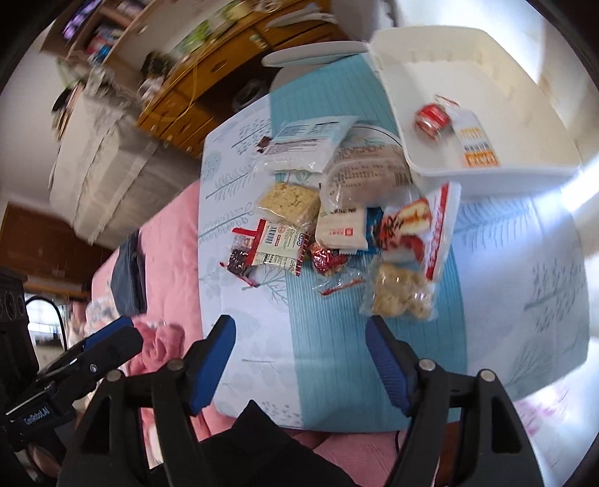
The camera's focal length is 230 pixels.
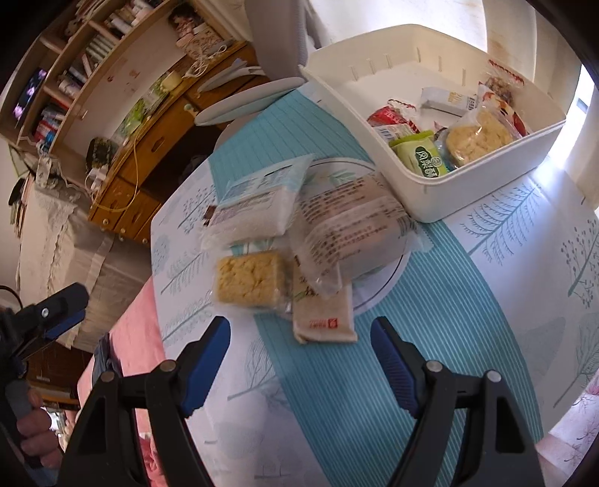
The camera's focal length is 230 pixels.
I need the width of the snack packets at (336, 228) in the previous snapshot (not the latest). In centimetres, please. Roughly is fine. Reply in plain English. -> The real width of the snack packets at (336, 228) in the previous snapshot (not the latest) is roughly 6 centimeters.
